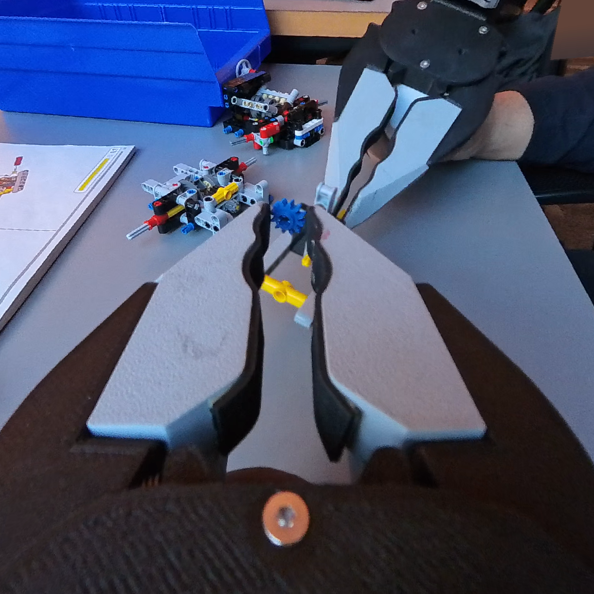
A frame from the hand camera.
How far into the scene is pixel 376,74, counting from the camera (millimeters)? About 222 mm from the camera.
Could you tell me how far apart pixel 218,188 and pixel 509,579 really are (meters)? They're about 0.273 m apart.
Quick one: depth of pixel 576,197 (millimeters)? The camera is 359 mm from pixel 576,197.
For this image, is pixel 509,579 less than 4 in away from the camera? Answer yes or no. Yes
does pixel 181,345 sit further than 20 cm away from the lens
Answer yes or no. No
